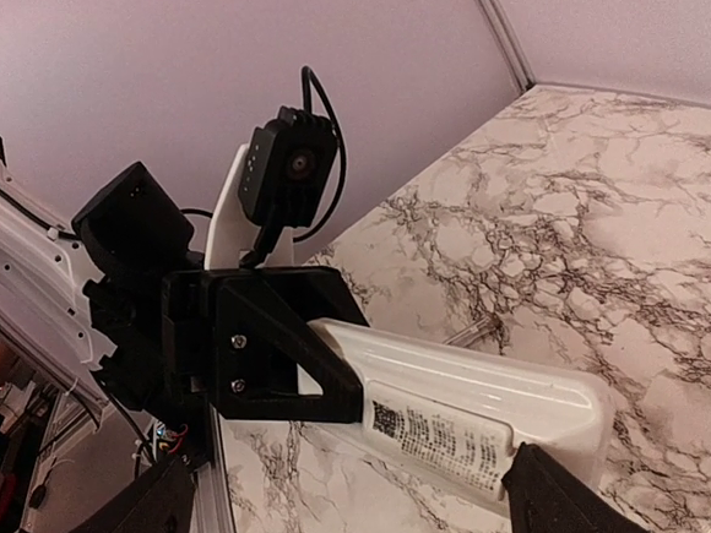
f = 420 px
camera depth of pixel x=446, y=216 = 52.5 cm.
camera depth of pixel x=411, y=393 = 12.5 cm.
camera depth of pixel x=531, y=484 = 8.3 cm.
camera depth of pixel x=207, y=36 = 52.7 cm.
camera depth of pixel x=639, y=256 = 31.3 cm.
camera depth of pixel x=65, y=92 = 47.8 cm.
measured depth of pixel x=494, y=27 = 66.8 cm.
